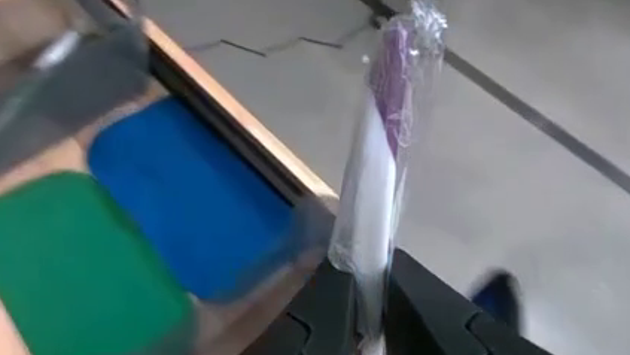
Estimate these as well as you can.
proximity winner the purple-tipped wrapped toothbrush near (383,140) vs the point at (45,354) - the purple-tipped wrapped toothbrush near (383,140)
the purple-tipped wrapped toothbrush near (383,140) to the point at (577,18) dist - 2.51 meters
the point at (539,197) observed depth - 1.54 meters
